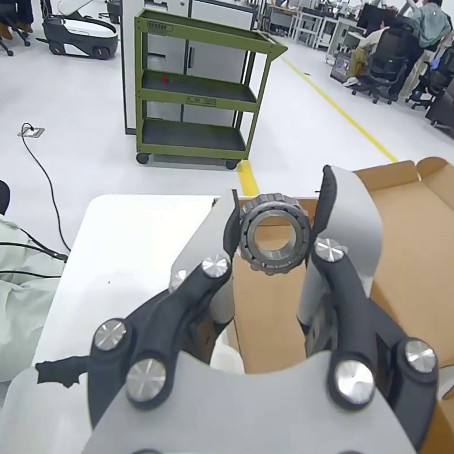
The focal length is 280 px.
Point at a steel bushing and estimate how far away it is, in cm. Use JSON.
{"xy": [268, 204], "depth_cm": 11.9}
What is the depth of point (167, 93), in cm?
134.9
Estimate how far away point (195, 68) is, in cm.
159.8
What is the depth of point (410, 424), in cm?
5.5
